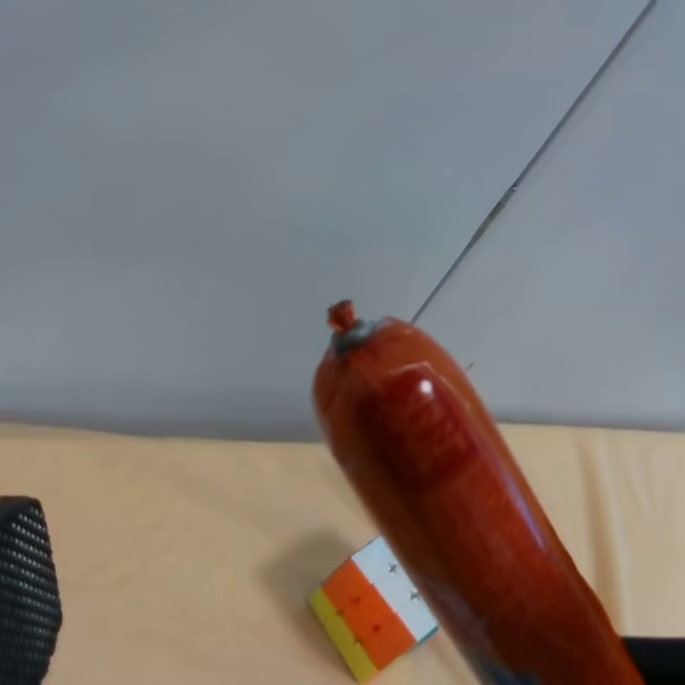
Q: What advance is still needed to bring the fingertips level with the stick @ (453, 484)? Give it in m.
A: Around 0.026 meters forward.
